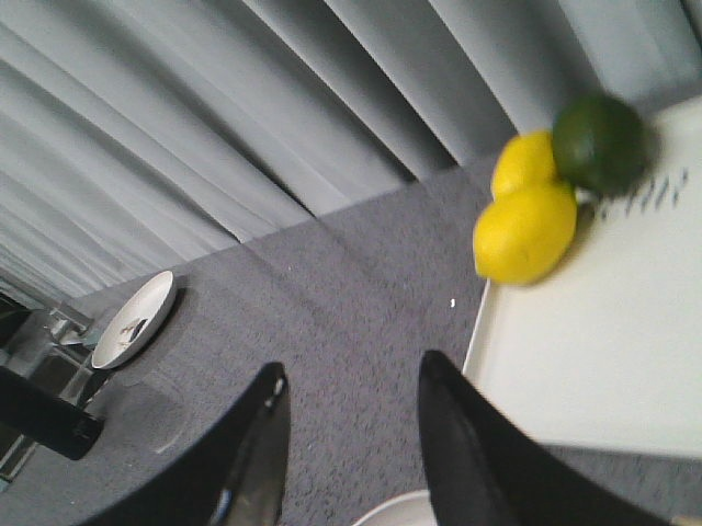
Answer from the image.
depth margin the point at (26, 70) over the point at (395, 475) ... 0.371 meters
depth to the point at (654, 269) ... 0.363 meters
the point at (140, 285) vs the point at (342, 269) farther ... the point at (140, 285)
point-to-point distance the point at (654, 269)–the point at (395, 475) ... 0.230 meters
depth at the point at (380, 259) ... 0.609 meters
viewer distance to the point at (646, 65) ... 0.459 meters
